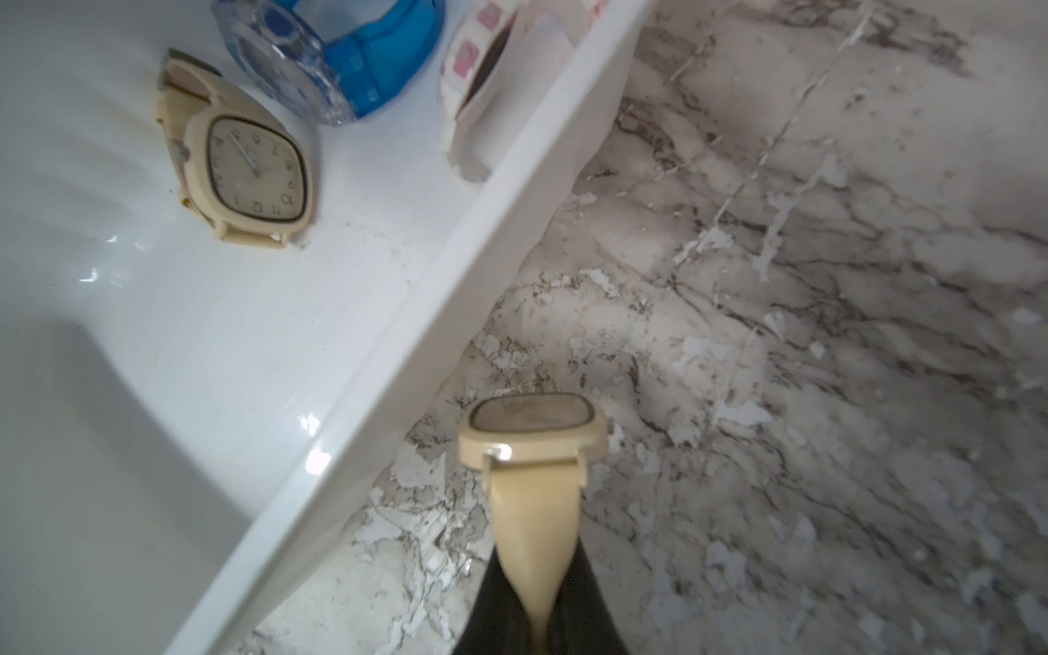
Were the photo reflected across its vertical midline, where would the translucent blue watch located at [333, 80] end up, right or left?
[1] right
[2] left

[1]

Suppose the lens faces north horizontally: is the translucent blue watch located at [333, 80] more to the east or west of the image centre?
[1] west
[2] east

[1]

